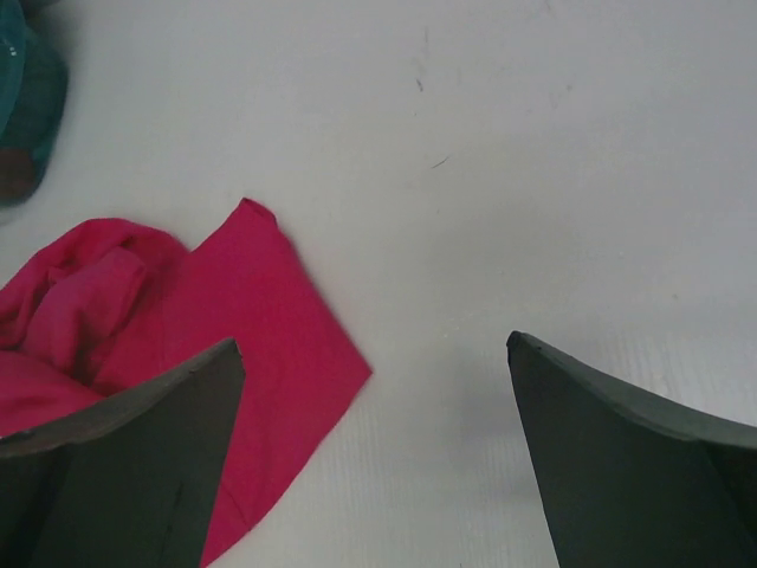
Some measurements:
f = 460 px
Prompt: Forward distance along the gripper's pointing direction, fingertips to the cloth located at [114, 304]? Answer in centimeters.
Response: 13.3 cm

Prompt: Estimate the left/right move needed to align the gripper with the cloth. Answer in centimeters.
Response: 20.1 cm to the left

